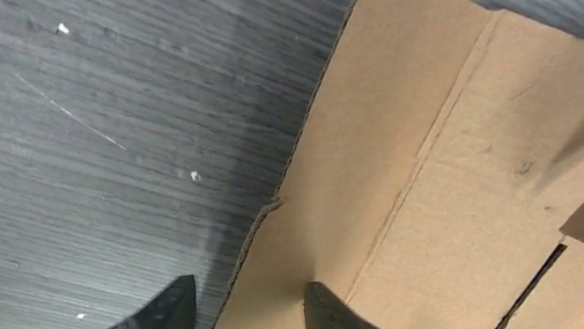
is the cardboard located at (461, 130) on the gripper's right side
yes
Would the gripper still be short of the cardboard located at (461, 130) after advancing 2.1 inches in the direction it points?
no
